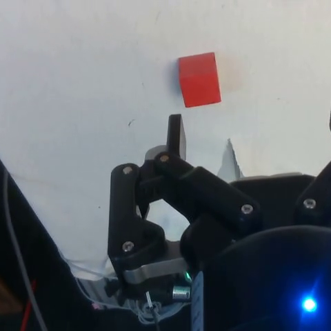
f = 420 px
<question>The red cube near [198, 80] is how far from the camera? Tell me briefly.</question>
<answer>About 53.6 cm from the camera.</answer>
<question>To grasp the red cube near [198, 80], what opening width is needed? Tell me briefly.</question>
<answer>That'd be about 5.0 cm.</answer>
